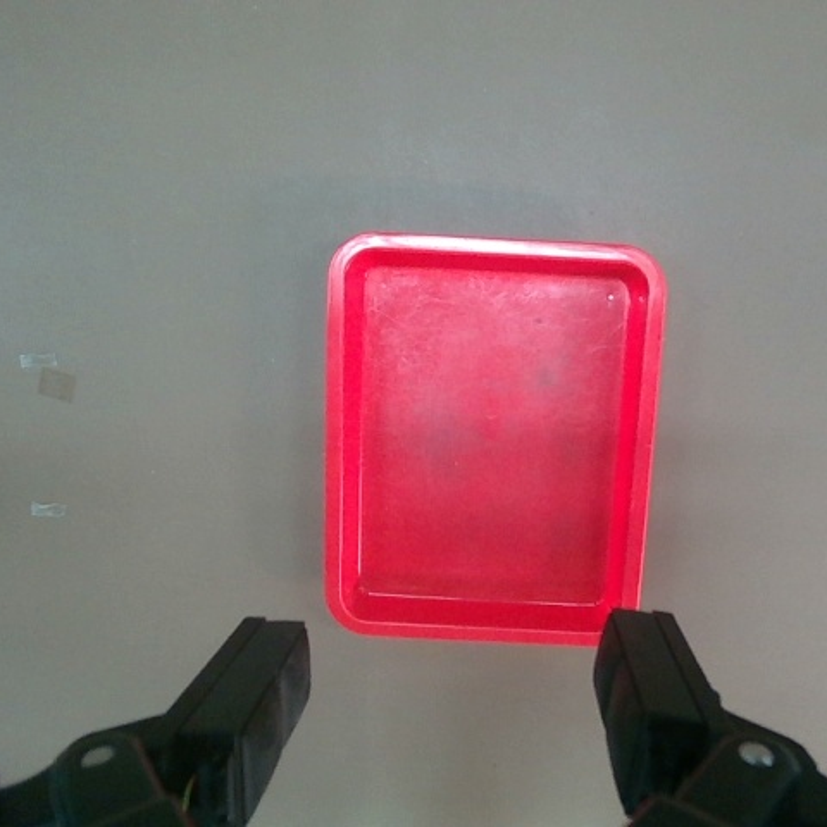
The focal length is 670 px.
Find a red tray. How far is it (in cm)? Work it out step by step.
Location: (493, 366)
Endpoints: (480, 640), (499, 241)
Apparent span = √((499 - 480)² + (640 - 241)²) = 399 px
True span ≈ 33.1 cm
Distance = focal length × true span / apparent span = 670 × 33.1 / 399 = 55.6 cm
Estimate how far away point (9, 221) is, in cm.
54.4
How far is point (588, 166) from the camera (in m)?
0.534
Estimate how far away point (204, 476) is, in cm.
57.5
